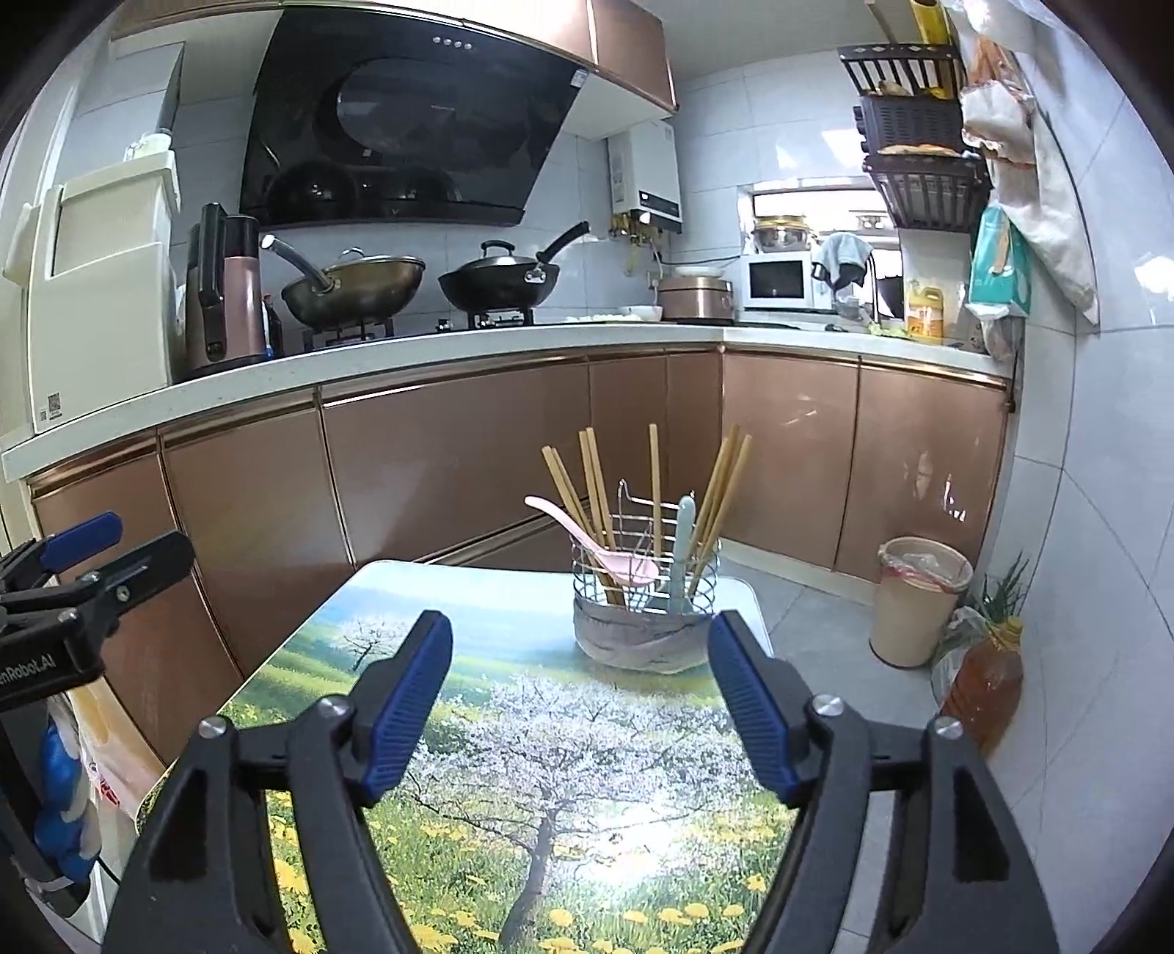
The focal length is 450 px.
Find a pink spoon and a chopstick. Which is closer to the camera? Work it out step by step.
Pink spoon: pixel (625, 568), depth ≈ 42.6 cm
Chopstick: pixel (743, 448), depth ≈ 38.5 cm
Compare the depths: 38.5 < 42.6
Answer: chopstick
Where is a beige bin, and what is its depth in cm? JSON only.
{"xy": [919, 591], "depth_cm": 81.8}
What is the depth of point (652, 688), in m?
0.417
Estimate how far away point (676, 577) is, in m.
0.402
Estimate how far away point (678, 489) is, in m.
1.303
